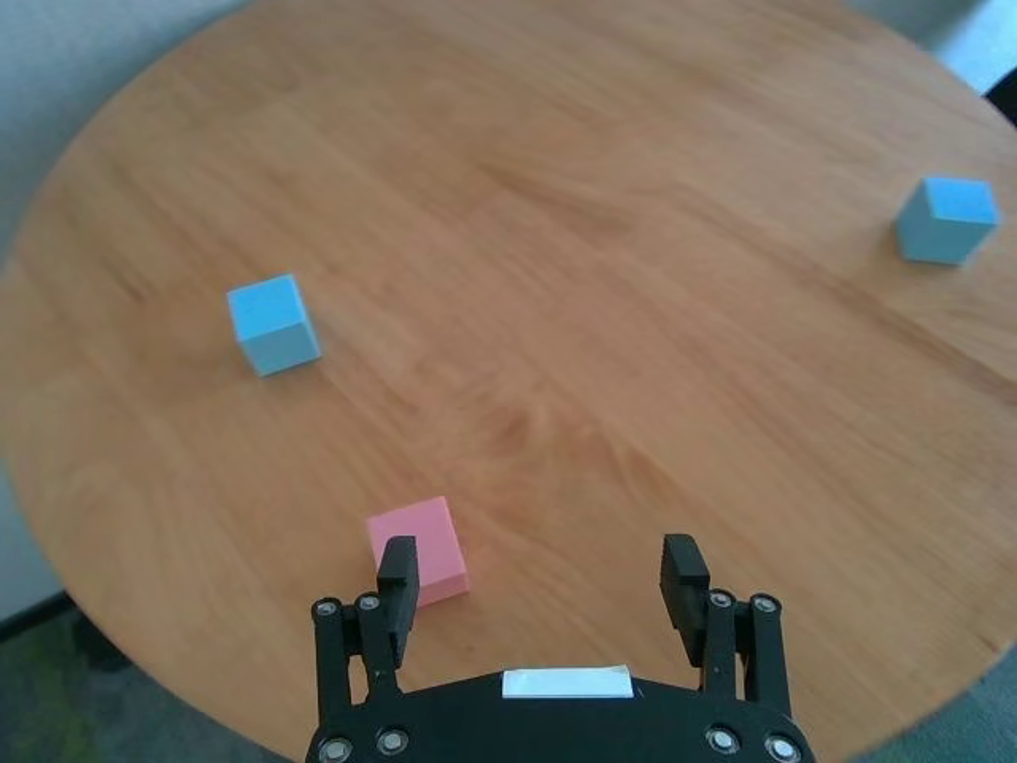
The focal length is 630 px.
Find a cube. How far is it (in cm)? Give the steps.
Pixel: (274, 329)
Edge pixels: (258, 283), (286, 367)
Apparent size = √((286 − 258)² + (367 − 283)²) = 89 px
Actual size ≈ 4.1 cm
Distance from the camera = focal length × actual size ÷ apparent size = 630 × 4.1 ÷ 89 = 29.0 cm
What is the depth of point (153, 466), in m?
0.275
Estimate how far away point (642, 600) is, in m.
0.243
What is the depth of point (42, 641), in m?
0.962
